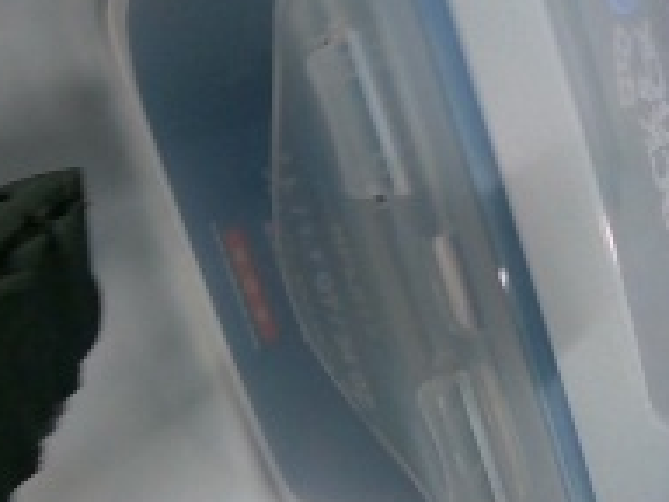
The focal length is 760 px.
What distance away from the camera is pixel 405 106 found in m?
0.085

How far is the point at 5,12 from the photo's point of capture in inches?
4.50

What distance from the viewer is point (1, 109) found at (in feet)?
0.372

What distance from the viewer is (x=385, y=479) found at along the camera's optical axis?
12.2 centimetres

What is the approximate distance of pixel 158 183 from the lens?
0.132 meters

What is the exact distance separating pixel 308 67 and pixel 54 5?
0.055m

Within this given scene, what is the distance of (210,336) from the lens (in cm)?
13.9

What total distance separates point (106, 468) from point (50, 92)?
0.060 meters

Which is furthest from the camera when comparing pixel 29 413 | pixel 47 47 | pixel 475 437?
pixel 47 47

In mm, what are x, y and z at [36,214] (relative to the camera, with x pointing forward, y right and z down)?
(81, -32, -4)

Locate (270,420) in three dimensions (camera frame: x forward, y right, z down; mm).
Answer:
(140, -12, 30)

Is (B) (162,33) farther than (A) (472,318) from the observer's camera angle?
Yes

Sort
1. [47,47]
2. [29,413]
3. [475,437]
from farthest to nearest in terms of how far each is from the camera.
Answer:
[47,47]
[475,437]
[29,413]

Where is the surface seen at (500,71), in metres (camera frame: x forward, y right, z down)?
(0.090, 0.020, -0.022)

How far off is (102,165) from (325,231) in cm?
4.4

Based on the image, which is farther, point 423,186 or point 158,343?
point 158,343

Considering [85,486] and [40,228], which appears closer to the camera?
[40,228]

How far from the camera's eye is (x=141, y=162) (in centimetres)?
13.0

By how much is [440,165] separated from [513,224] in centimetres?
1.2

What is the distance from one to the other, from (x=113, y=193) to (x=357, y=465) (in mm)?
60

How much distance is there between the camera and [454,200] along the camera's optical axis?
3.43 inches

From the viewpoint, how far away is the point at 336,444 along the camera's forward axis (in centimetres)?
12.9

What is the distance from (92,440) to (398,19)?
8.1cm
